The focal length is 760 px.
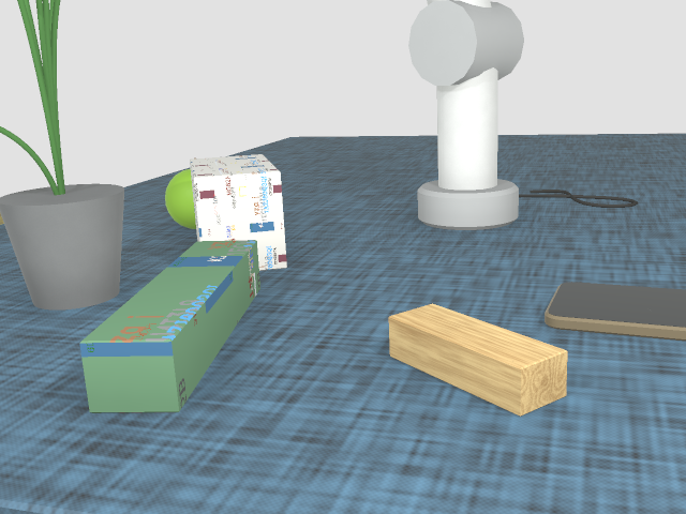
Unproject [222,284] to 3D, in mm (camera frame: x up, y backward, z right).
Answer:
(-16, -454, -71)

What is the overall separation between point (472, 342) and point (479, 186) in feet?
1.203

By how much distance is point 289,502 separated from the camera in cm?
29.1

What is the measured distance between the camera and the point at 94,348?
365mm

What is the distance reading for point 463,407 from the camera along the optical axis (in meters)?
0.360

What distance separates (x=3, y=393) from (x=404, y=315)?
215 mm

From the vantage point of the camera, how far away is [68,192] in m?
0.552

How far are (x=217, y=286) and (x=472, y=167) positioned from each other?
13.65 inches

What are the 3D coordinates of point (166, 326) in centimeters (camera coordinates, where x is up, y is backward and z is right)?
(-3.4, -38.0, -8.7)

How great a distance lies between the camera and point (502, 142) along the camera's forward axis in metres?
1.351

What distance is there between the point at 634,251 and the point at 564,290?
150 millimetres

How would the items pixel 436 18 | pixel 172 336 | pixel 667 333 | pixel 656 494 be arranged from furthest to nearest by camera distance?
pixel 436 18 > pixel 667 333 > pixel 172 336 > pixel 656 494

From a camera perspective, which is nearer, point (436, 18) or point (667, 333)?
point (667, 333)

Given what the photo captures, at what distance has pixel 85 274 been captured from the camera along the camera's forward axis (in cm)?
53.1

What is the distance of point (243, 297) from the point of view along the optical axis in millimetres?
507

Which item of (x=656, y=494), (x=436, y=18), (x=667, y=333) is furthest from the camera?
(x=436, y=18)

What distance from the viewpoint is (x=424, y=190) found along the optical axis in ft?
2.403

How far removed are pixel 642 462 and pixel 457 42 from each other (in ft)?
1.501

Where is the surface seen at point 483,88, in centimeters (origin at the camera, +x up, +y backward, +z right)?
(15.5, -69.6, 12.9)

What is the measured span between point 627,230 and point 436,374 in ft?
1.199

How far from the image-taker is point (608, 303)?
0.468 meters
